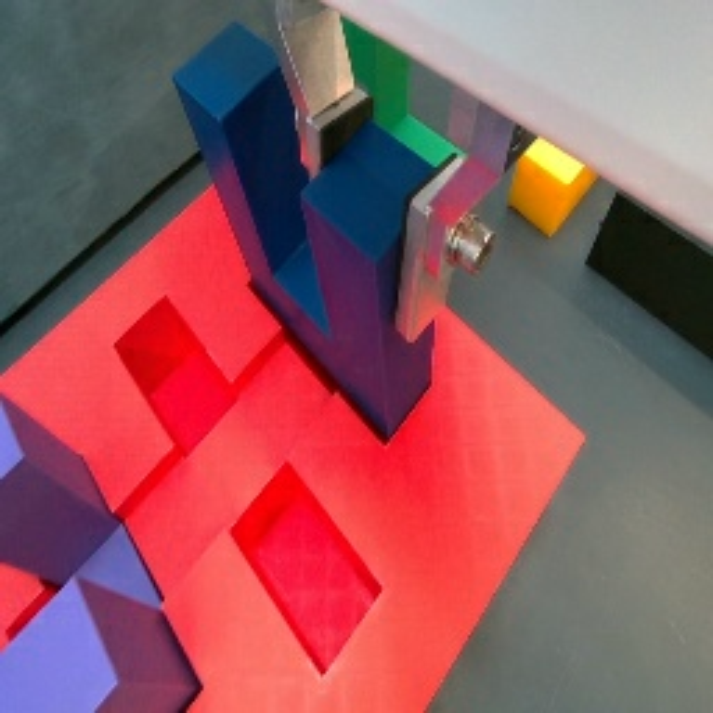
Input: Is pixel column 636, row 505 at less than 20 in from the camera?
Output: yes
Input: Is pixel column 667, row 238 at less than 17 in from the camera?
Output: yes
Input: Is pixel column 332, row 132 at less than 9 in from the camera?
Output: yes
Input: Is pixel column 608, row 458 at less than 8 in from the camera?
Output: no
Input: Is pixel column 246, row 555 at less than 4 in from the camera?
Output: no
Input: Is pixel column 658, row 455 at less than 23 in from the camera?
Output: yes
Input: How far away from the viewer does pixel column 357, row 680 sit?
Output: 6.4 in
